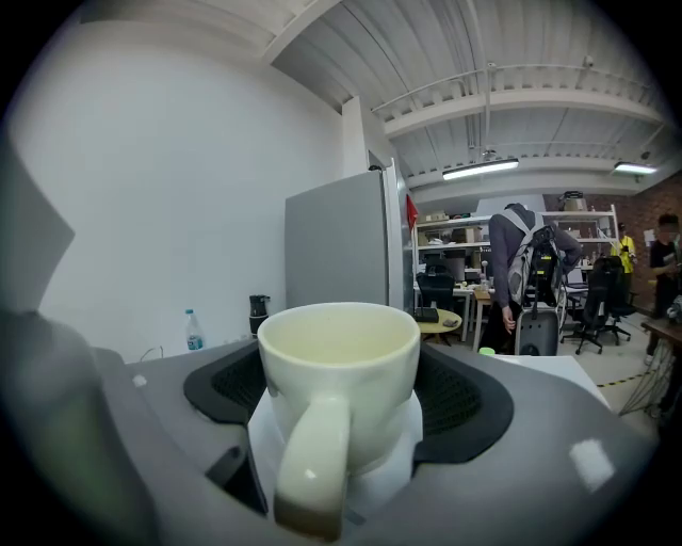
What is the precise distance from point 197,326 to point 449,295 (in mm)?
2148

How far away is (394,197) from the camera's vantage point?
0.47 metres

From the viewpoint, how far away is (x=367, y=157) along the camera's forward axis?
3.789ft

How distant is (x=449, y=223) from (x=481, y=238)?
602 millimetres

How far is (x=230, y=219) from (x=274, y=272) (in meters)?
0.34

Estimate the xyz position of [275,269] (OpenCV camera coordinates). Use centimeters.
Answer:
(-34.4, 0.1, 80.3)

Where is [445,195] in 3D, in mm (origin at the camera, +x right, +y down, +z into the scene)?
(1962, -1378, 2566)

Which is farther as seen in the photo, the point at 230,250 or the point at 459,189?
the point at 459,189

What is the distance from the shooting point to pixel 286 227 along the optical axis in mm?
726

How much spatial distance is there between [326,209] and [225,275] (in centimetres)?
52.2

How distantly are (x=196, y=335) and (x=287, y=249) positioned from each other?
54.7 centimetres

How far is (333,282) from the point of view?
2.009 feet

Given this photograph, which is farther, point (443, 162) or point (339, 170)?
point (443, 162)

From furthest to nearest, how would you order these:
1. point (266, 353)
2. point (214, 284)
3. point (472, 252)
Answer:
point (472, 252), point (214, 284), point (266, 353)

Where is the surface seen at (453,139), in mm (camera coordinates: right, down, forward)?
(1510, -1754, 1553)

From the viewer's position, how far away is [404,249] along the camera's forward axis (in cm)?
50.2

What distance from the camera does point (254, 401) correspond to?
0.06 meters

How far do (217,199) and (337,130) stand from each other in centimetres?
125.8

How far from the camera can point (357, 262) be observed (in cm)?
56.0

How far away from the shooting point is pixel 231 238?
0.64 m

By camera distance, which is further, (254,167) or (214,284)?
(254,167)

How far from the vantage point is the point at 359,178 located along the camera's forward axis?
543 millimetres

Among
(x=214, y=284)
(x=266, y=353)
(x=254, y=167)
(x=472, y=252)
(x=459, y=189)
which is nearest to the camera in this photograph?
(x=266, y=353)
